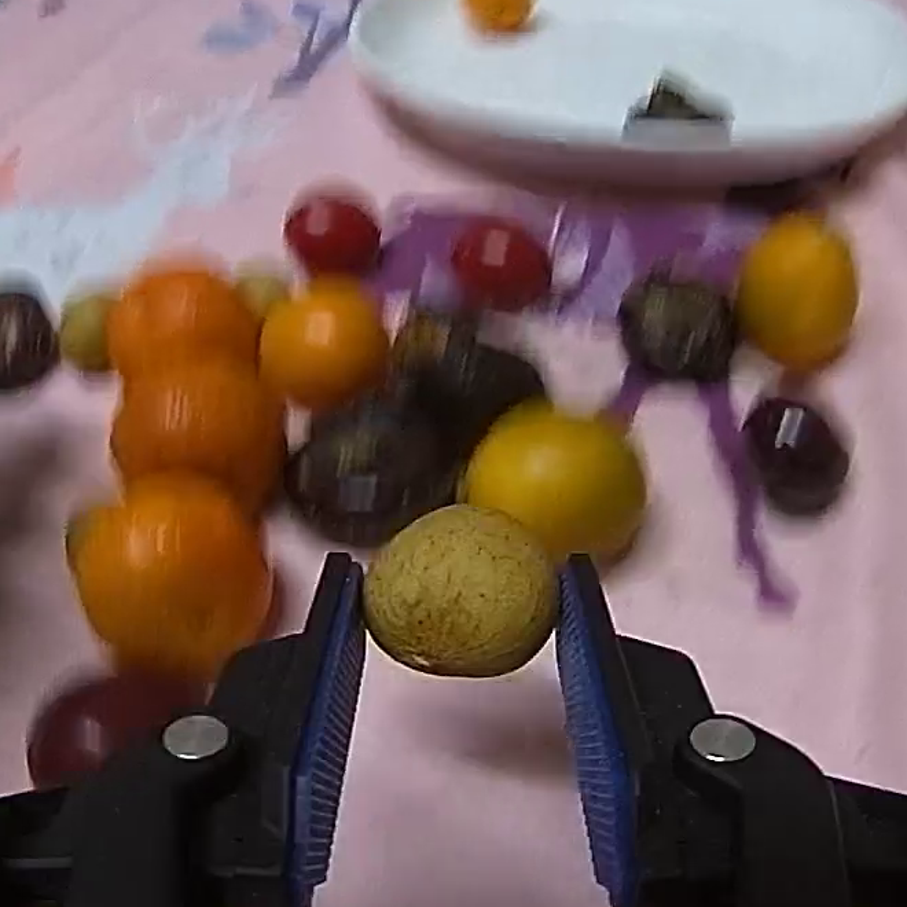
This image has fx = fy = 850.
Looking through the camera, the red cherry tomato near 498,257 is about 10 inches away.
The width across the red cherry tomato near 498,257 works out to 1 inch.
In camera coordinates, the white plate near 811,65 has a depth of 14 inches.
